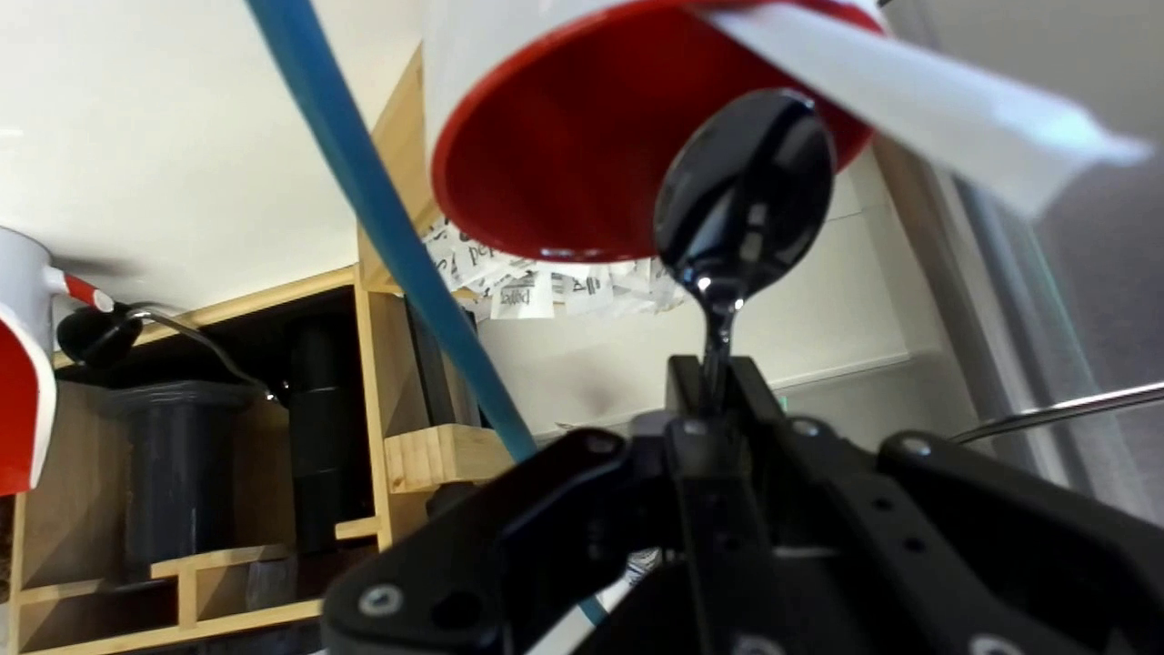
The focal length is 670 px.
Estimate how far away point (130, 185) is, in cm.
28.6
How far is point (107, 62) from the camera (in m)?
0.223
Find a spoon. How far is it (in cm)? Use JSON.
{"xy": [741, 206], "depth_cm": 13.0}
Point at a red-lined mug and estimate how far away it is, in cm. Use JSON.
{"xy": [576, 85], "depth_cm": 15.8}
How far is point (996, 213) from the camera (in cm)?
22.5
